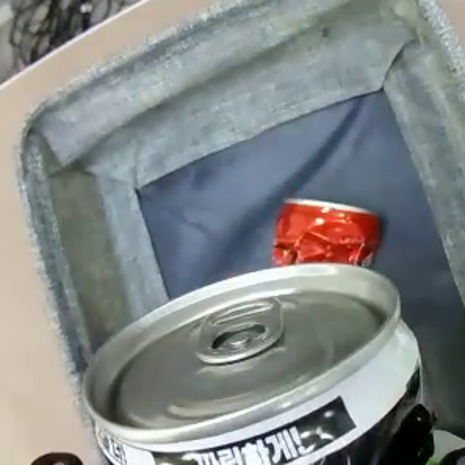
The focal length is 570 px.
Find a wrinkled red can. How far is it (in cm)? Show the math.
Position in the image: (326, 232)
Edge pixels: (274, 232), (382, 232)
Span in the image = 382 − 274 = 108 px
Real span ≈ 5.3 cm
Depth = focal length × real span ÷ span in the image = 570 × 5.3 ÷ 108 = 28.0 cm
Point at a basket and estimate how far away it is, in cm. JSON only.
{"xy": [77, 207], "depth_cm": 30.6}
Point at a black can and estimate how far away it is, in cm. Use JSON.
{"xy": [255, 459], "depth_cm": 9.2}
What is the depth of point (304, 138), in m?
0.314
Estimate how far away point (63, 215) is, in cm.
29.3
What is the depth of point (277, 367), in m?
0.108
